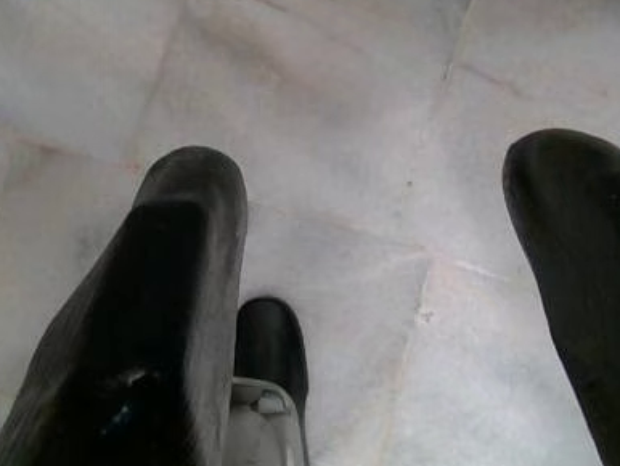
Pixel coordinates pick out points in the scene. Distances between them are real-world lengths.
[request] Determine the distance from the spot at column 31, row 172 to the spot at column 57, row 224.
[reply] Straight line: 2.2 in.
[request] Tell me the distance from the viewpoint to the spot at column 31, row 172.
[reply] Looks like 24.8 in.
[request] What's the camera depth reading for the spot at column 302, row 201?
[reply] The spot at column 302, row 201 sits about 25.1 in away.
[request] the depth at the spot at column 476, row 439?
[reply] Its depth is about 25.1 in.
[request] Depth estimate for the spot at column 342, row 288, please.
[reply] Approximately 25.1 in.
[request] From the camera, how far is the spot at column 453, row 110?
[reply] I'd say 25.0 in.
[request] Give me the range from the camera to the spot at column 57, row 224.
[reply] That's 24.9 in.
